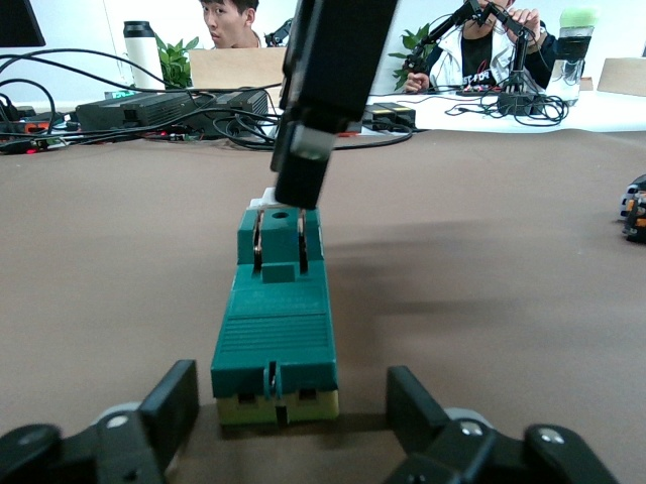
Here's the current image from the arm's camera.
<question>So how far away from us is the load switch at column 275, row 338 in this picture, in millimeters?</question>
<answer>approx. 144 mm</answer>
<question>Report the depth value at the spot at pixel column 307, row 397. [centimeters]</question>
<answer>approx. 14.0 cm</answer>
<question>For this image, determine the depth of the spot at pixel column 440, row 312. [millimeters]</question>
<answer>approx. 202 mm</answer>
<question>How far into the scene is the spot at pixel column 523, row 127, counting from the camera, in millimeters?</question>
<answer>approx. 673 mm</answer>
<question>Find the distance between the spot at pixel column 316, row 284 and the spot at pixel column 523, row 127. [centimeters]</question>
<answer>approx. 64.8 cm</answer>
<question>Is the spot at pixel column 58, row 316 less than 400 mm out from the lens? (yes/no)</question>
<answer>yes</answer>
